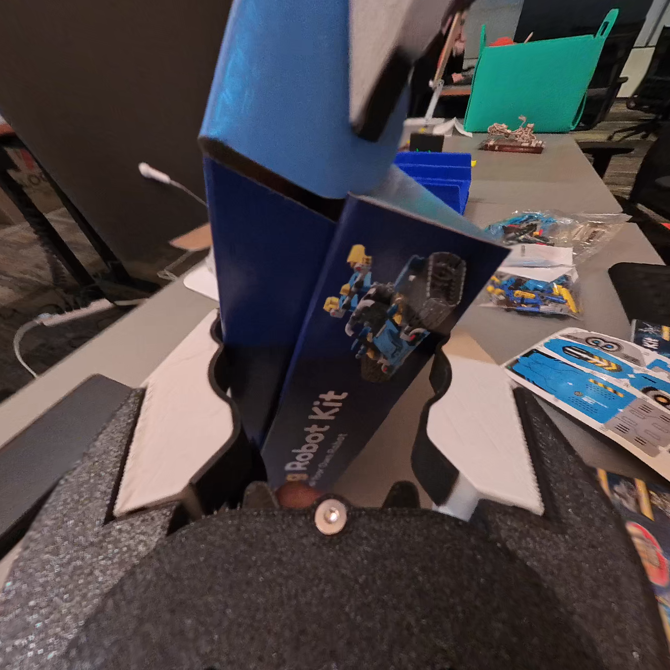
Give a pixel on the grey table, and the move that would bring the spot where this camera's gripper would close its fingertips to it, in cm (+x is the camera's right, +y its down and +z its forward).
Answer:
[526, 181], offset (51.1, -39.6, 59.9)

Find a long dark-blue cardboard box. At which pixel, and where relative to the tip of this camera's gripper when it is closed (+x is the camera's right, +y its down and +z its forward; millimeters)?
[362, 290], offset (9, 1, -66)

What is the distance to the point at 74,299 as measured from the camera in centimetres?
142.5

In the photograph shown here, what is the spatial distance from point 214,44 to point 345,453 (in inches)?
17.78

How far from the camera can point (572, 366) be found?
303 mm

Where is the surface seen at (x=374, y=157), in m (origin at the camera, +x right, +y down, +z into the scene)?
(0.009, -0.042, 0.066)

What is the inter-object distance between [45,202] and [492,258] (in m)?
4.186

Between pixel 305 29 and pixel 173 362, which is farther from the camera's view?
pixel 173 362

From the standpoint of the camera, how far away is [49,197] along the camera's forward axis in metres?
2.825

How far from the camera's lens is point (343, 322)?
9.5cm

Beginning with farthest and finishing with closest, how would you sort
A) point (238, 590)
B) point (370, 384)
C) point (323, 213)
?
point (370, 384) > point (323, 213) > point (238, 590)

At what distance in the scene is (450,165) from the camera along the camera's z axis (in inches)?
24.59

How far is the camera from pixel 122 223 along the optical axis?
269 millimetres

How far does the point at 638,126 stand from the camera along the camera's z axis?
3.027m

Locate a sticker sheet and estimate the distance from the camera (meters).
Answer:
(598,380), 0.282 meters

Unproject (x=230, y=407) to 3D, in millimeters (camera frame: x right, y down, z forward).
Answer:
(-29, 20, 78)

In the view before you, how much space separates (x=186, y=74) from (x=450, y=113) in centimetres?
295.2

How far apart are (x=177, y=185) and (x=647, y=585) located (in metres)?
0.389

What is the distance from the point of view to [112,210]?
263 millimetres

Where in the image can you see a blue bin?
(435, 177)

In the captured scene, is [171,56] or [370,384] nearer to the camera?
[370,384]
